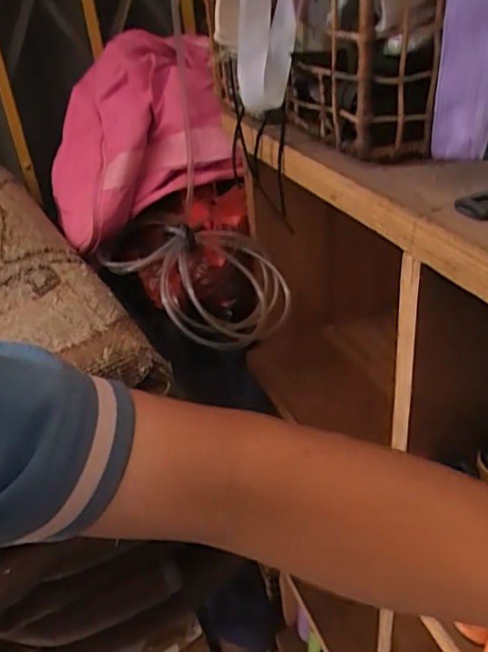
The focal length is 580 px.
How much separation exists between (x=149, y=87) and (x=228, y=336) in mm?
283

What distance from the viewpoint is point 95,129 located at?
2.290ft

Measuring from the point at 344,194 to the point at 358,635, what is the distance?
57.6 centimetres

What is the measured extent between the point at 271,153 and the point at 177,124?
0.626ft

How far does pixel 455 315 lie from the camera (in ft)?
1.003

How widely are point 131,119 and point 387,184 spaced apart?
38.7 cm

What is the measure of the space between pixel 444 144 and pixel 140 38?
0.502 m

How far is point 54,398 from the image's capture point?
23.0cm

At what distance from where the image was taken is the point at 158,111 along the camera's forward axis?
661 mm

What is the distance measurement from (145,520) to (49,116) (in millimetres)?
743

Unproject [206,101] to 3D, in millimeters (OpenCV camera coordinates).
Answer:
(-41, -242, 628)

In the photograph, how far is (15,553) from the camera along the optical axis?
50.6 centimetres

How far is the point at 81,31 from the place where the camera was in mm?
787

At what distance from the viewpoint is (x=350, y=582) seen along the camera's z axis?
0.842 ft

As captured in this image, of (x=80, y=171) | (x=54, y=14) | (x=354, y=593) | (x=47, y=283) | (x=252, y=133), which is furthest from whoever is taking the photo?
(x=54, y=14)

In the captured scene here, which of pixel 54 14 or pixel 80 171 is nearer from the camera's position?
pixel 80 171

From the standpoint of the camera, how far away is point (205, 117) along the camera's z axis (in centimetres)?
64.9

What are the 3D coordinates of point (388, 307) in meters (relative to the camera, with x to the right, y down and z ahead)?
(0.176, -0.023, 0.709)

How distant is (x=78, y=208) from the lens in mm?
691

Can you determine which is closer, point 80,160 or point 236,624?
point 80,160

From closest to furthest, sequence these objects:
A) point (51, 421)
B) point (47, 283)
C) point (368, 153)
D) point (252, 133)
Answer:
1. point (51, 421)
2. point (368, 153)
3. point (252, 133)
4. point (47, 283)

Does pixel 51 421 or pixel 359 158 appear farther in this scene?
pixel 359 158

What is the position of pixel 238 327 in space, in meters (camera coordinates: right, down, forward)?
(-0.006, 0.001, 0.650)
